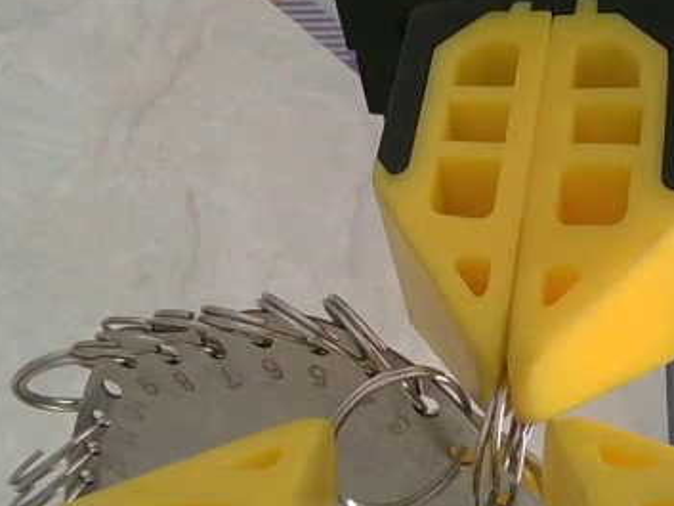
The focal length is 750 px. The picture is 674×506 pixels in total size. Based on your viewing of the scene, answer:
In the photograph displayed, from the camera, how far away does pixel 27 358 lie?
0.39m

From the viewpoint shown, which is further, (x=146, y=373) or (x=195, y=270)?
(x=195, y=270)

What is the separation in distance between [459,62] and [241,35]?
0.52 meters

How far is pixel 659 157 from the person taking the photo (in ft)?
0.33

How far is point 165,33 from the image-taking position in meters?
0.56

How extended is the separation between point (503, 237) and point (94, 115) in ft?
1.40

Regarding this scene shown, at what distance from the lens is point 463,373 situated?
0.370 feet

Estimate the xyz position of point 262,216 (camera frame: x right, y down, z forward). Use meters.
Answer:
(-0.049, -0.026, 0.521)

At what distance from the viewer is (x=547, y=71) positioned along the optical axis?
0.377 ft

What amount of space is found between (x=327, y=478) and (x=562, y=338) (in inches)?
1.35

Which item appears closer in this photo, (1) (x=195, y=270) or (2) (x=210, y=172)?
(1) (x=195, y=270)

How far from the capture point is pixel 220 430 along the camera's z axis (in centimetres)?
15.4

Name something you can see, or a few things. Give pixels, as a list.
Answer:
- keyring [497,470]

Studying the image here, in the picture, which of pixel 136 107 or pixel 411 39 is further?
pixel 136 107

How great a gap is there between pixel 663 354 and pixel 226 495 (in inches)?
2.73

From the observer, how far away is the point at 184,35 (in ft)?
1.87

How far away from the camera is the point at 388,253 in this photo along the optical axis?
0.57m

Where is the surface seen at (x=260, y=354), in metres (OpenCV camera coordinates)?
(-0.013, 0.018, 0.142)
